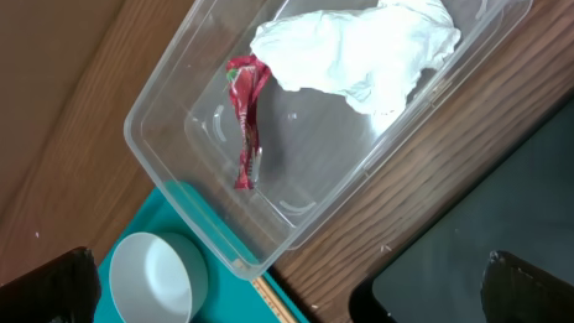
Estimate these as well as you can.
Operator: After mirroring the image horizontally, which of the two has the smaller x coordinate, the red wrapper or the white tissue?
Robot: the white tissue
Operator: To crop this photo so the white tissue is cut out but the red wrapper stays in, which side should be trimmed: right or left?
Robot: right
